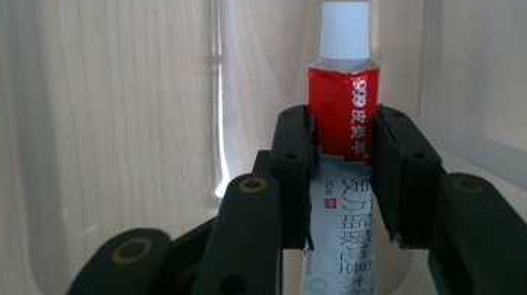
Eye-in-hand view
the white cap seen at (x=344, y=29) range from camera (m) = 0.09
